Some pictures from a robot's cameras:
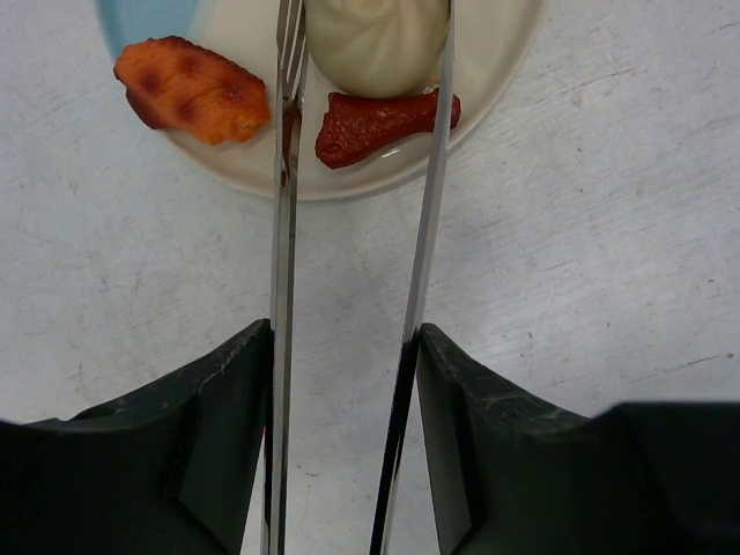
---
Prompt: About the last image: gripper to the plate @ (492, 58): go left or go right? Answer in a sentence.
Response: To line up with the plate @ (492, 58), the gripper must shift right.

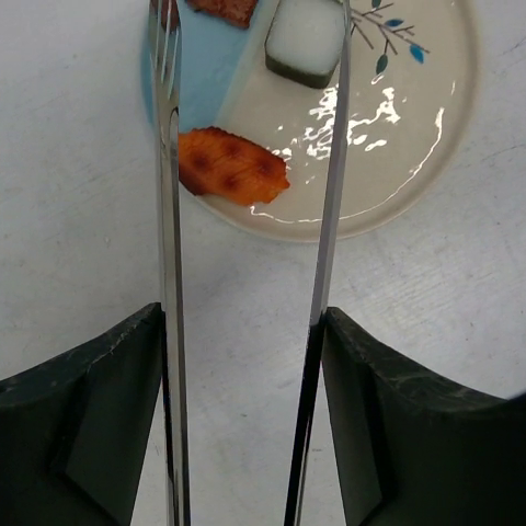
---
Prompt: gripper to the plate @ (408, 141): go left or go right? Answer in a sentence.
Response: Horizontally, the plate @ (408, 141) is offset from the gripper to the right.

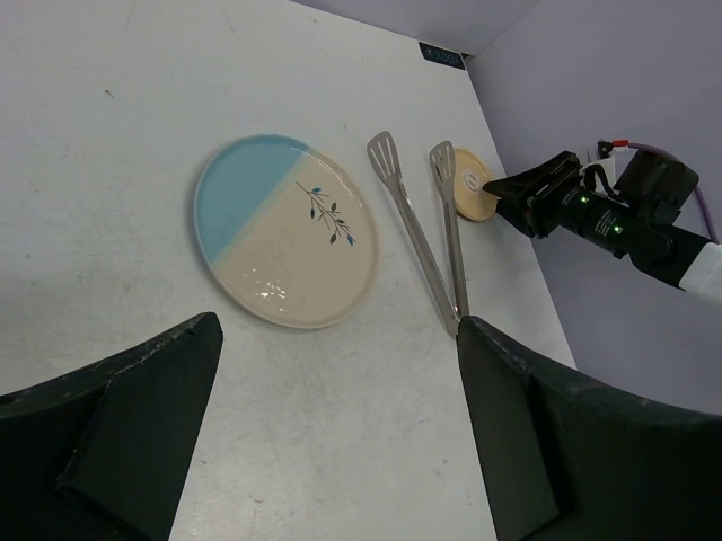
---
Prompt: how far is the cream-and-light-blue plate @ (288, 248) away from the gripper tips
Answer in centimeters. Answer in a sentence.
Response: Distance from the claw tips to the cream-and-light-blue plate @ (288, 248) is estimated at 30.2 centimeters.

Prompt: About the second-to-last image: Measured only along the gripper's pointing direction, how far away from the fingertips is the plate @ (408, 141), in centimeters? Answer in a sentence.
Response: Looking down the gripper's axis, the fingertips are behind the plate @ (408, 141) by 15.2 centimeters.

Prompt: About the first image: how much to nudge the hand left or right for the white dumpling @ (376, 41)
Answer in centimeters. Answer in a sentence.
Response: The side-to-side move that centers the gripper on the white dumpling @ (376, 41) is 1.0 centimeters to the right.

